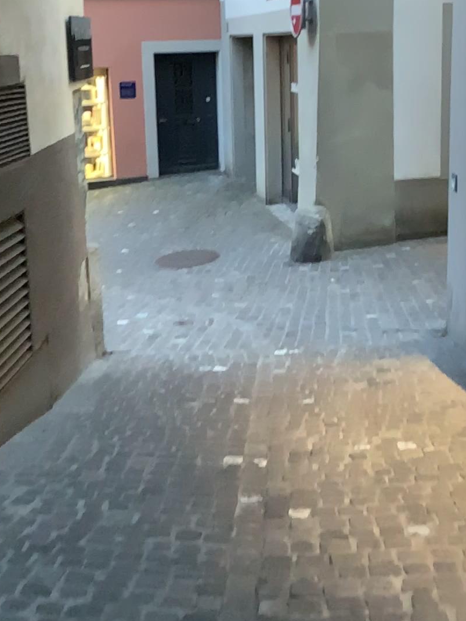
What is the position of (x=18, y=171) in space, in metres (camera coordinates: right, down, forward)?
(-1.04, -0.67, 4.47)

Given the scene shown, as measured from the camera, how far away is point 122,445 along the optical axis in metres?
4.28

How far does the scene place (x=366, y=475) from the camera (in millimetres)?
3849

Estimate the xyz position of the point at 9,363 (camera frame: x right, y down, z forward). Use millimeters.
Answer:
(-1060, 243, 4495)

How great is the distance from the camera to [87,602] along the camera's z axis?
9.19 feet

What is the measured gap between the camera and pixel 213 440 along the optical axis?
4.38 m

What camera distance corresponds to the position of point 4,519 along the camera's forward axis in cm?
339

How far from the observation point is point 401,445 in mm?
4196

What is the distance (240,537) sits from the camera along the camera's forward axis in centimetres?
329

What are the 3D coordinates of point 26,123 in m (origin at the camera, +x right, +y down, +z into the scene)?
(-1.02, -0.92, 4.54)

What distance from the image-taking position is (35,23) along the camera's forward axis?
4593mm

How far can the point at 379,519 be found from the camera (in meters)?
3.39
